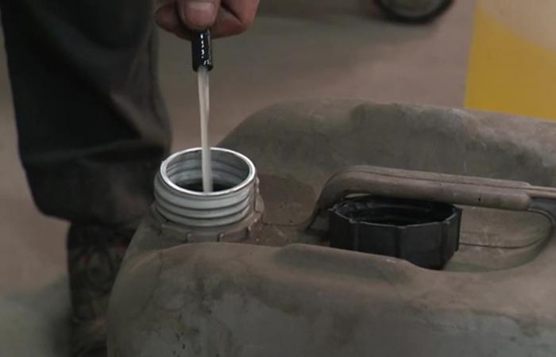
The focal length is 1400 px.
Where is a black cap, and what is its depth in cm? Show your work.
Pixel: (397, 229)
Edge pixels: (330, 221), (457, 236)
Size in the image = sqrt((457 - 330)**2 + (236 - 221)**2) = 128 px
True size ~ 6.9 cm
Distance = focal length * true size / size in the image = 1400 * 6.9 / 128 = 75.5 cm
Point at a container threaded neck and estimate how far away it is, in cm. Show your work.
Pixel: (191, 195)
Edge pixels: (154, 191), (256, 186)
Size in the image = sqrt((256 - 154)**2 + (191 - 186)**2) = 102 px
True size ~ 5.7 cm
Distance = focal length * true size / size in the image = 1400 * 5.7 / 102 = 78.2 cm
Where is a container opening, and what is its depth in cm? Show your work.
Pixel: (221, 170)
Edge pixels: (164, 170), (253, 170)
Size in the image = 253 - 164 = 89 px
True size ~ 5.1 cm
Distance = focal length * true size / size in the image = 1400 * 5.1 / 89 = 80.2 cm
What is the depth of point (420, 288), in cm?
71.1
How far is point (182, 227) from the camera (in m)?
0.775
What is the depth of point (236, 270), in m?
0.728
